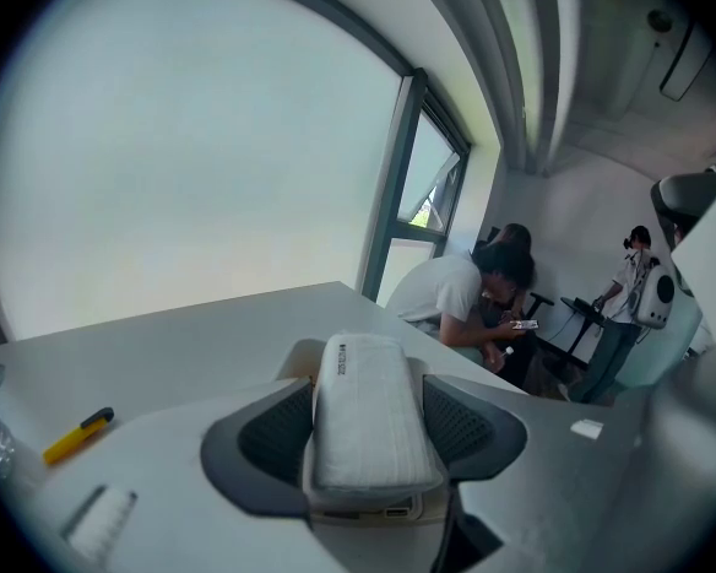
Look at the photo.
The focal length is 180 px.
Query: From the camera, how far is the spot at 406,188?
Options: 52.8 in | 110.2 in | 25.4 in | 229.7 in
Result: 52.8 in
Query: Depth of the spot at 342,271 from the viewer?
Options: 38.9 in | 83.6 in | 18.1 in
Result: 38.9 in
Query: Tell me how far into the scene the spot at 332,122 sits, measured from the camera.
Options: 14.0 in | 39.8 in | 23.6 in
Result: 23.6 in
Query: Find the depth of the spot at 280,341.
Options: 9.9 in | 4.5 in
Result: 9.9 in
